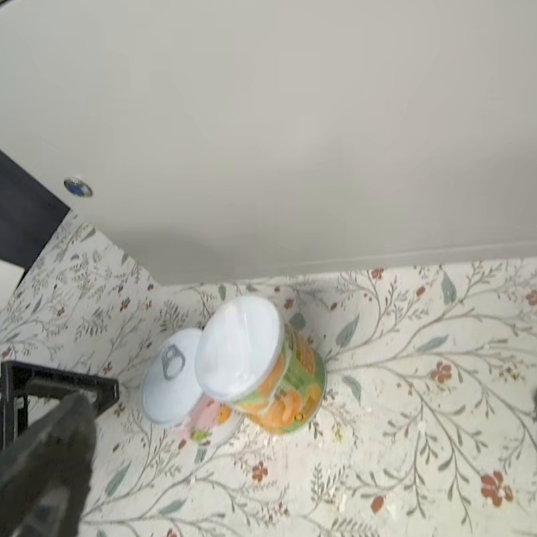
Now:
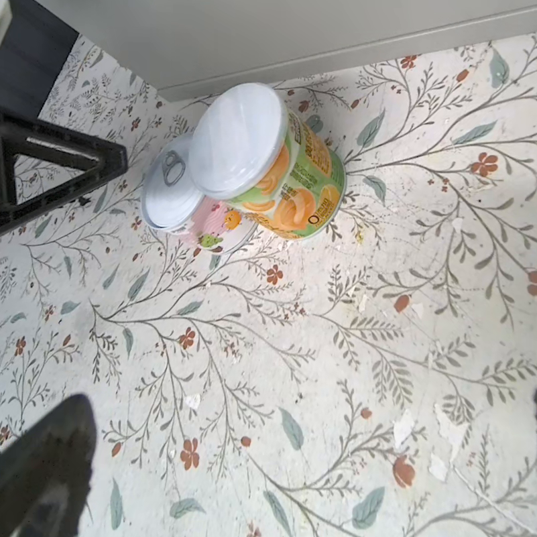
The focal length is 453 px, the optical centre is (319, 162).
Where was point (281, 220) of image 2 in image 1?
[272, 418]
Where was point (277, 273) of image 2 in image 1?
[262, 470]
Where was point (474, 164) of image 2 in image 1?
[433, 371]
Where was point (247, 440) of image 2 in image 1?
out of view
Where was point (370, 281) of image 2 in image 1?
[349, 480]
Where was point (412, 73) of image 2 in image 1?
[381, 284]
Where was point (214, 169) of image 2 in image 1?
[219, 372]
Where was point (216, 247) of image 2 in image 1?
[205, 441]
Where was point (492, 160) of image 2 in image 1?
[447, 369]
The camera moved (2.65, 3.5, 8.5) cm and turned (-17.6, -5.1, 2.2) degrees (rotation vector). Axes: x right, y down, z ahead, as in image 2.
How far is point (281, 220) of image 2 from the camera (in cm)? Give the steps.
In image 1: (272, 418)
Lens distortion: small, but non-square pixels can throw off triangulation
Depth ≈ 30.2 cm
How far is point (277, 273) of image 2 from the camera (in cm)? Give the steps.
In image 1: (262, 470)
Lens distortion: small, but non-square pixels can throw off triangulation
Depth ≈ 33.0 cm
